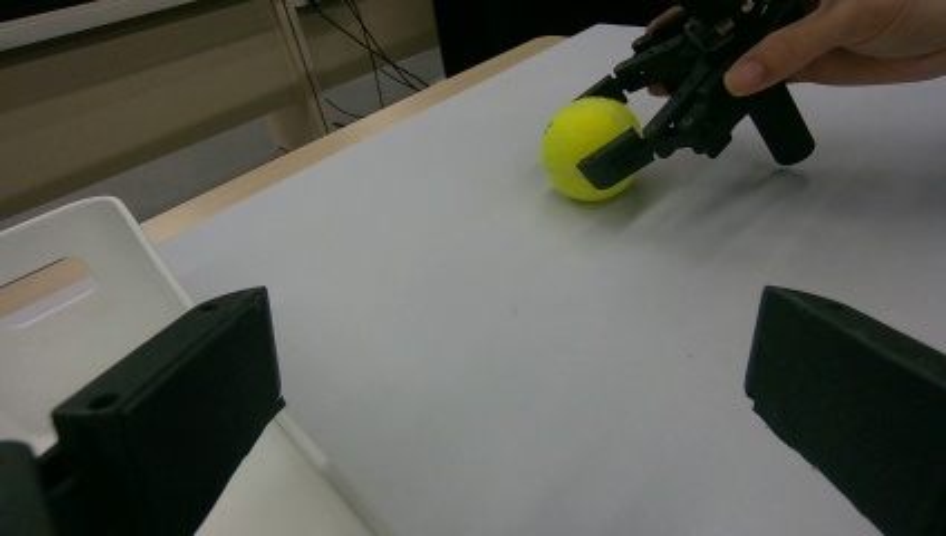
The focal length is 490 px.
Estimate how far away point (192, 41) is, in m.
1.380
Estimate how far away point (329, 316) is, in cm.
28.6
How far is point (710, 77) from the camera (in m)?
0.265
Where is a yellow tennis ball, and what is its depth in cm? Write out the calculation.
Pixel: (596, 117)
Edges: (581, 200), (596, 96)
Apparent span = sqrt((596 - 581)**2 + (200 - 96)**2) = 105 px
Physical span ~ 6.7 cm
Depth = focal length * physical span / apparent span = 490 * 6.7 / 105 = 31.3 cm
